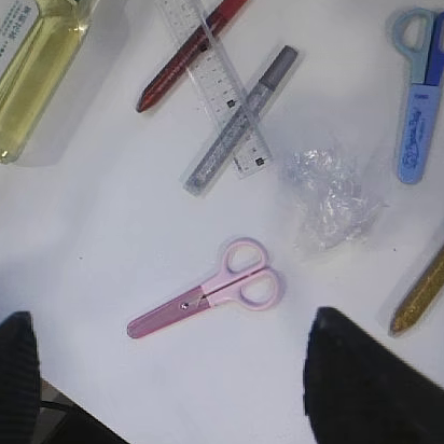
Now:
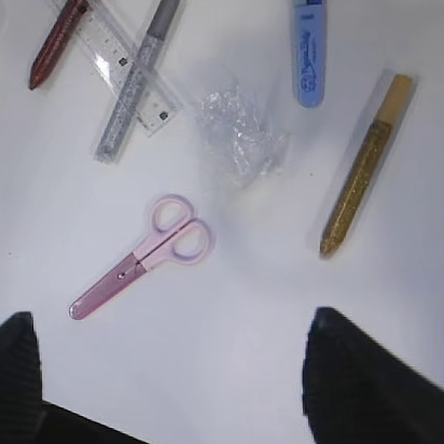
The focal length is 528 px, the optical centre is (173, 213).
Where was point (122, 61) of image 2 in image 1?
[230, 103]
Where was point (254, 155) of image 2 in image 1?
[344, 219]
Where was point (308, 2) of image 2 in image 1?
[425, 83]
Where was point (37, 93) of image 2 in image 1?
[142, 116]
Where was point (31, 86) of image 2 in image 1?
[139, 109]
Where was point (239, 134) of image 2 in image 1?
[333, 195]
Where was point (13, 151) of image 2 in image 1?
[107, 165]
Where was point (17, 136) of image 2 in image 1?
[114, 151]
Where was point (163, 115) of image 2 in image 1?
[259, 161]
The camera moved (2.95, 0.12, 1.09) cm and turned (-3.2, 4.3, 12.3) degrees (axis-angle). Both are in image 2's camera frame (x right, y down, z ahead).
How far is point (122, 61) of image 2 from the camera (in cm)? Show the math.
In image 1: (230, 103)
Lens distortion: small
With the camera's turn undone = (230, 103) rotated by (3.2, -4.3, -12.3) degrees = (163, 67)
Parallax in x = 163 - 122 = 41 px
Pixels from centre = 163 - 173 = -10 px
Depth = (focal length × move right - pixels from centre × move ahead) / parallax = (528 × 2.95 - (-10) × 1.09) / 41 = (1557.6 - (-10.9)) / 41 = 1568.5 / 41 = 38.3 cm
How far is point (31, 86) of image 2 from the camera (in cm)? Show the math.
In image 1: (139, 109)
Lens distortion: small
With the camera's turn undone = (139, 109) rotated by (3.2, -4.3, -12.3) degrees = (73, 91)
Parallax in x = 73 - 31 = 42 px
Pixels from centre = 73 - 173 = -100 px
Depth = (focal length × move right - pixels from centre × move ahead) / parallax = (528 × 2.95 - (-100) × 1.09) / 42 = (1557.6 - (-109)) / 42 = 1666.6 / 42 = 39.7 cm
